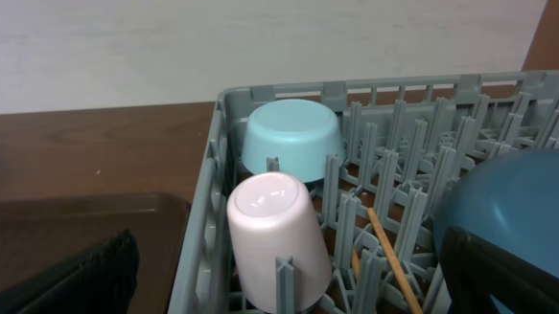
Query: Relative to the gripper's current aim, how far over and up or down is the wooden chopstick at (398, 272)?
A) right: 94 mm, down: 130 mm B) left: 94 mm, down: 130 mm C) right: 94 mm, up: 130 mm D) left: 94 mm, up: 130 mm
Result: A)
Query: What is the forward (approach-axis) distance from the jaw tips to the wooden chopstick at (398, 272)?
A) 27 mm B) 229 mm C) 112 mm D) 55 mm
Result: C)
